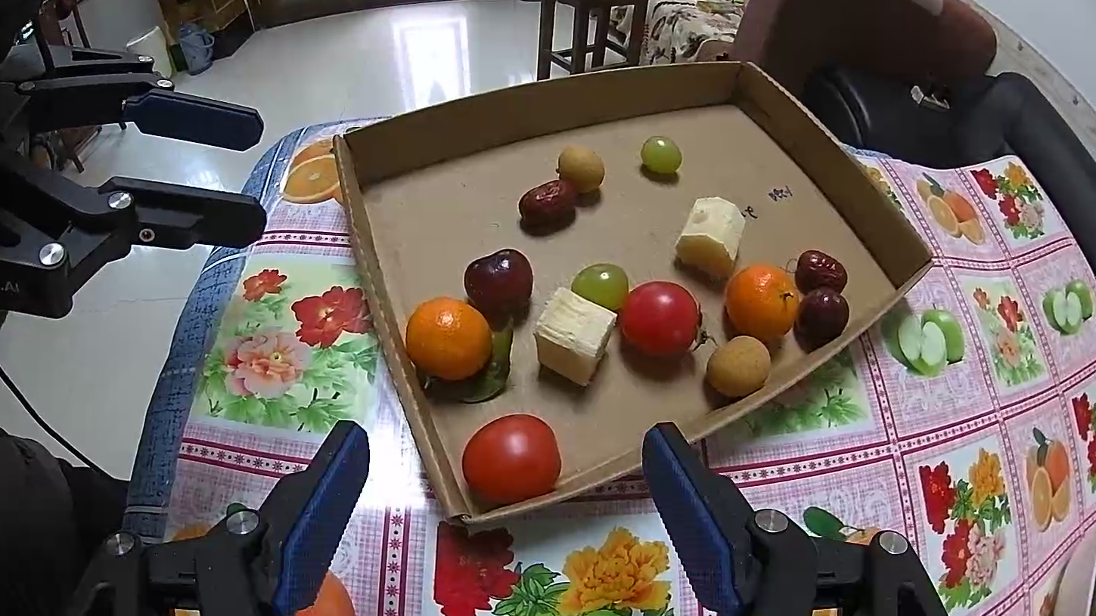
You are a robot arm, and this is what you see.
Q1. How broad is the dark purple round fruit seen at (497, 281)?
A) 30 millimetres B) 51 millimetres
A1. A

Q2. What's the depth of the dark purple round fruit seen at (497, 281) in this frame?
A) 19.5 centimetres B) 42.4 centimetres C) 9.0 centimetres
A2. A

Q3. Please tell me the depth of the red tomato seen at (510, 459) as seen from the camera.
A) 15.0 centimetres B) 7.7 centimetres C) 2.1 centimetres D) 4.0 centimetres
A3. A

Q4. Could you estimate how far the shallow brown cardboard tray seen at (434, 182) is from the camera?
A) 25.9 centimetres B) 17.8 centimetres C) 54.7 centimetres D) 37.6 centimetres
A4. A

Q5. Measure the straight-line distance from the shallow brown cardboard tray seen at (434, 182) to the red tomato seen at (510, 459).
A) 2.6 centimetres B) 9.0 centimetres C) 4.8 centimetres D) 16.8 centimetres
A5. D

